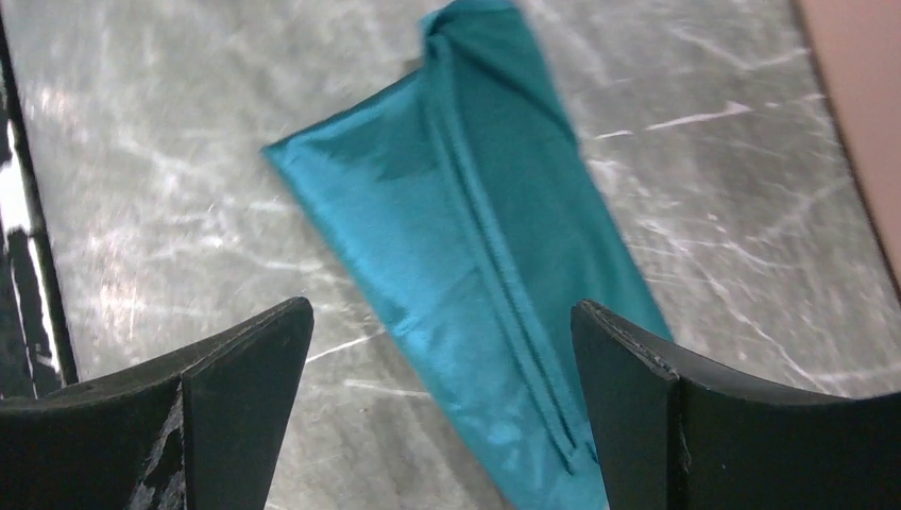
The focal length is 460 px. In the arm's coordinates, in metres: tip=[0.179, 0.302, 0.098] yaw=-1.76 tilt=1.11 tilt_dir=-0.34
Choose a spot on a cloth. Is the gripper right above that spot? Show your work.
Cloth: pixel (439, 181)
Spot straight below the gripper: (403, 324)
Offset right in the picture ≈ 0.020 m
Offset up in the picture ≈ 0.078 m
Picture right, in the arm's axes = (cos(yaw), sin(yaw)) = (cos(-1.76), sin(-1.76)) = (-0.188, -0.982)
Picture up, in the arm's axes = (-sin(yaw), cos(yaw)) = (0.982, -0.188)
Move = offset right × picture right + offset up × picture up = 0.020 × (-0.188, -0.982) + 0.078 × (0.982, -0.188) = (0.073, -0.034) m
New position = tip + move = (0.179, 0.302) + (0.073, -0.034) = (0.252, 0.268) m
Length of the move = √(0.073² + (-0.034)²) = 0.081 m
Lined up (within 0.02 m)? 0.081 ≥ 0.02, so no
